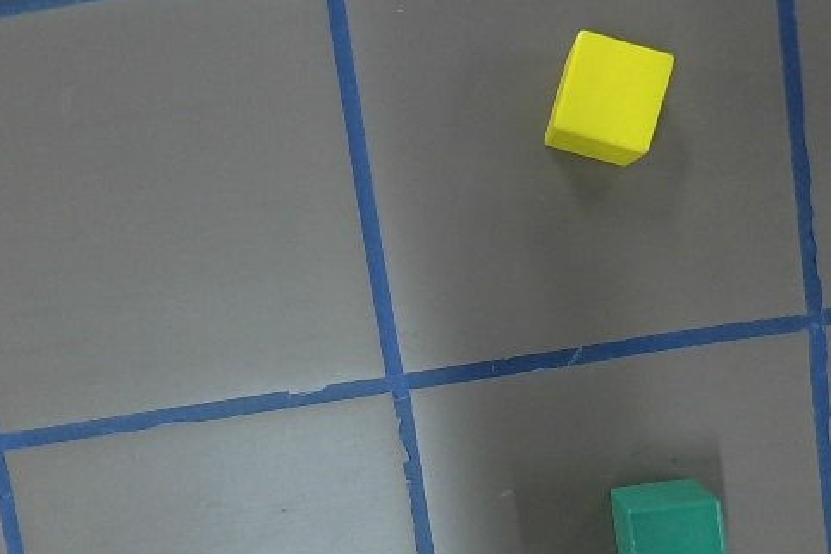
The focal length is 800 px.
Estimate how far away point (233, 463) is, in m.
0.461
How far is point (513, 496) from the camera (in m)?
0.463
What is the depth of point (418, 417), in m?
0.458
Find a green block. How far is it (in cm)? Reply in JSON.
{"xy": [671, 542], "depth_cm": 41.3}
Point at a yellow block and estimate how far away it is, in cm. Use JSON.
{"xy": [613, 83], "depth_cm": 39.1}
